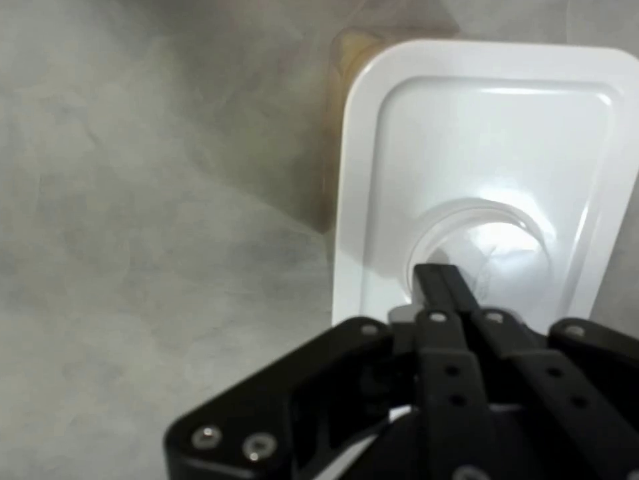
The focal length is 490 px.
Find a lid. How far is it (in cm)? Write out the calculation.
Position in the image: (498, 140)
Opposite edges: (338, 179), (632, 193)
Size in the image = √((632 - 338)² + (193 - 179)²) = 294 px
Real size ≈ 11.0 cm
Distance = focal length · real size / size in the image = 490 · 11.0 / 294 = 18.3 cm
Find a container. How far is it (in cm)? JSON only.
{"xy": [340, 73], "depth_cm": 30.4}
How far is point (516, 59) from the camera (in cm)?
15.2
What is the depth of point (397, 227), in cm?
17.9
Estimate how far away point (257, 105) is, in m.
0.307
